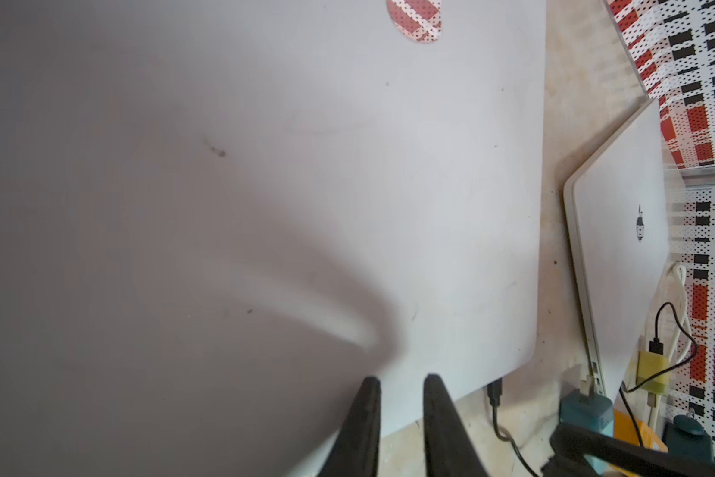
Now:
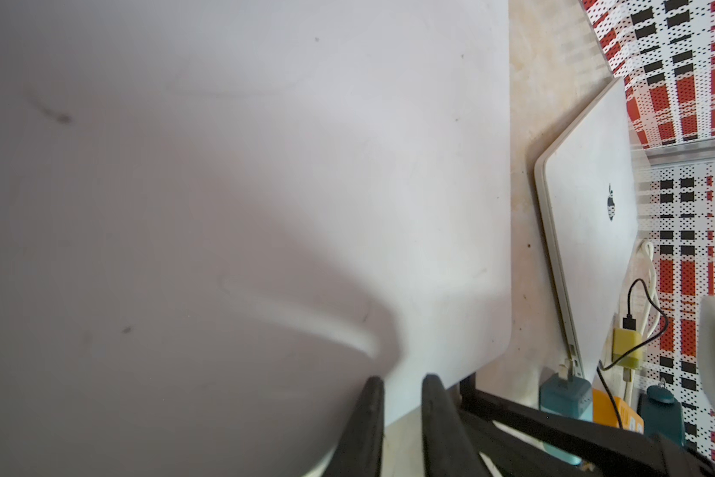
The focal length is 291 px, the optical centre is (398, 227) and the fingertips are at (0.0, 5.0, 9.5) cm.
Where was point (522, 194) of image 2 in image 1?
[550, 213]
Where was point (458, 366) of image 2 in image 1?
[483, 374]
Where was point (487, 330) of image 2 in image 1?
[513, 339]
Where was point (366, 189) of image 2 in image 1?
[417, 209]
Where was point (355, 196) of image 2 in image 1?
[408, 215]
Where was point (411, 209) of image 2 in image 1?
[453, 227]
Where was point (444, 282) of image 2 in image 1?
[476, 293]
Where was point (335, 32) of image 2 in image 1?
[403, 76]
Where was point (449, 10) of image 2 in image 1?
[494, 49]
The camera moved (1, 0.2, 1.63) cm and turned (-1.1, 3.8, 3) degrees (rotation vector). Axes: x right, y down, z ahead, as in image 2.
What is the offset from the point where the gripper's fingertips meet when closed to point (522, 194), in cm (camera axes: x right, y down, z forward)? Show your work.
Same point in image 1: (550, 213)
Lens distortion: small
With the camera's turn undone = (550, 213) rotated by (1.1, -3.8, -3) degrees = (525, 201)
Parallax in y = 201 - 194 = 7 px, too small to triangulate
Estimated depth ≈ 20.0 cm
Right of the camera ≈ 8.5 cm
Down from the camera ≈ -2.1 cm
From the fingertips = (right, down, depth) - fingertips = (8.5, -2.1, 20.0) - (0.0, 5.0, 9.5) = (8.5, -7.1, 10.5) cm
Between the fingers? no
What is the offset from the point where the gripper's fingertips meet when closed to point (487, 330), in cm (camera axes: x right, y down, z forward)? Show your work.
Same point in image 1: (513, 339)
Lens distortion: small, but non-square pixels can throw off triangulation
Estimated depth ≈ 14.4 cm
Right of the camera ≈ 4.4 cm
Down from the camera ≈ 4.8 cm
From the fingertips = (right, down, depth) - fingertips = (4.4, 4.8, 14.4) - (0.0, 5.0, 9.5) = (4.4, -0.2, 4.9) cm
Between the fingers? no
